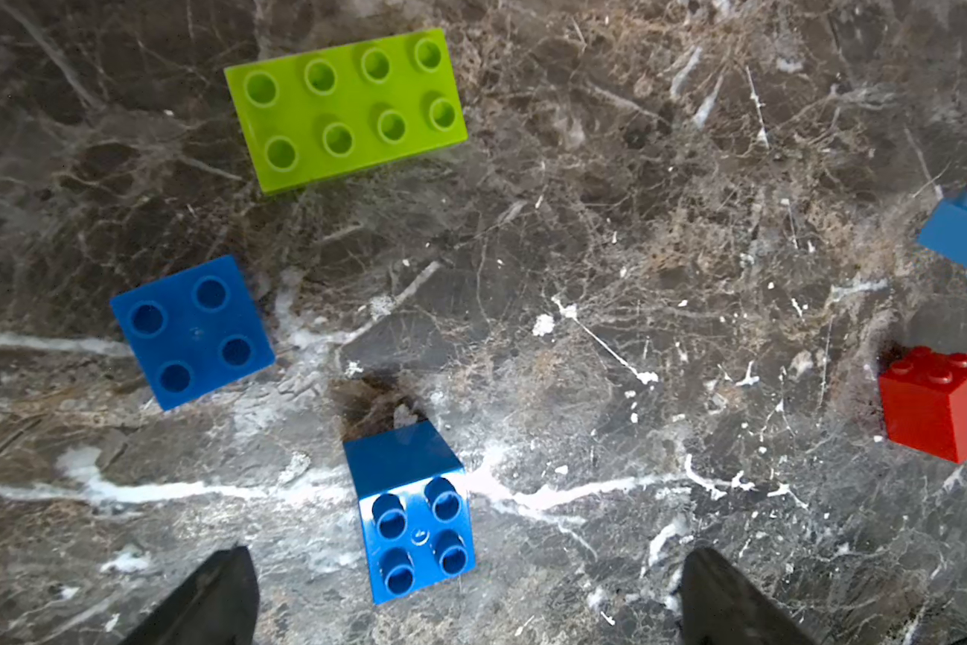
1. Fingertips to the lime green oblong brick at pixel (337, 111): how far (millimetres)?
About 116 mm.
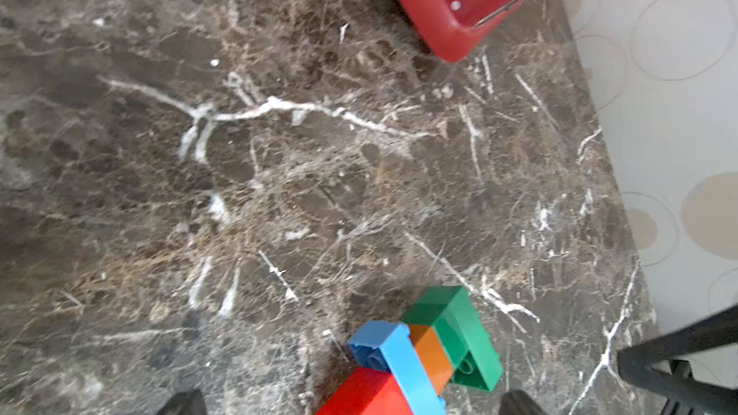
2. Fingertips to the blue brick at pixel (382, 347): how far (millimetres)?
About 120 mm.
